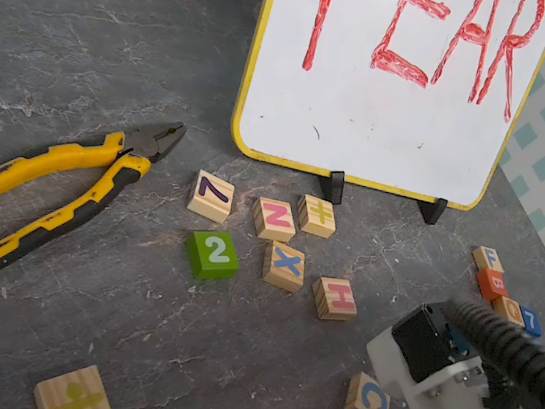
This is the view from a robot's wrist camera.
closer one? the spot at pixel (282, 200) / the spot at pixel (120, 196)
The spot at pixel (120, 196)
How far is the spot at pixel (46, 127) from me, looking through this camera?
13.5 in
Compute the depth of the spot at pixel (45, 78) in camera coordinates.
14.5 in
